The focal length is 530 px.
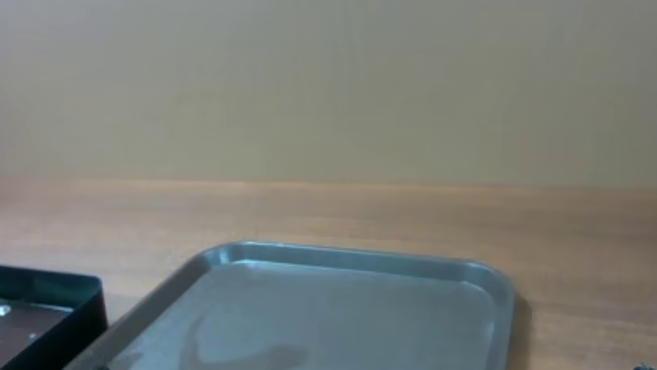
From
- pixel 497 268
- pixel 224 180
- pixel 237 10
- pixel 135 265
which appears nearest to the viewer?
pixel 497 268

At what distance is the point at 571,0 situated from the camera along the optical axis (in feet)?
1.649

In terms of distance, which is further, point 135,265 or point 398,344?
point 135,265

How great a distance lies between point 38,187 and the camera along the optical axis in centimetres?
80.9

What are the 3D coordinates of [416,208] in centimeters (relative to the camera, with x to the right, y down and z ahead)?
(9.8, 2.6, 58.0)

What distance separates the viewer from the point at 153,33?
68.3cm

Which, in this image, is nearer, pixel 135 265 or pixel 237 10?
pixel 135 265

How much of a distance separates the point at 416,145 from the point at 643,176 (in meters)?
0.251

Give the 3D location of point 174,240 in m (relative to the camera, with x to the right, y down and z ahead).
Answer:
(-0.165, 0.061, 0.584)

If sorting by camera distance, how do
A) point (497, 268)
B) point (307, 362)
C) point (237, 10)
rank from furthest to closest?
point (237, 10) → point (497, 268) → point (307, 362)

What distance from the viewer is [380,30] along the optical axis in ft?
1.908

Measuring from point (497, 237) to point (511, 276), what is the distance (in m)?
0.066

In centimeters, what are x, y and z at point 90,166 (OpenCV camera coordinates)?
(-35.4, -2.7, 81.5)

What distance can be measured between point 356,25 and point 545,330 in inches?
14.96

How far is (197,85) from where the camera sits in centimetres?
69.2

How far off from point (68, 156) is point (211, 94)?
283mm

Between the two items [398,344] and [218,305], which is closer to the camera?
[398,344]

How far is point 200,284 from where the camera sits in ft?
1.606

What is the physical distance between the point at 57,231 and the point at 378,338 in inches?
17.79

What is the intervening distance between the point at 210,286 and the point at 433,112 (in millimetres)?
309

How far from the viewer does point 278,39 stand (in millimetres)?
628

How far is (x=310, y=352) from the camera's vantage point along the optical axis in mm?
383

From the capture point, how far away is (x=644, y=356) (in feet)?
1.090
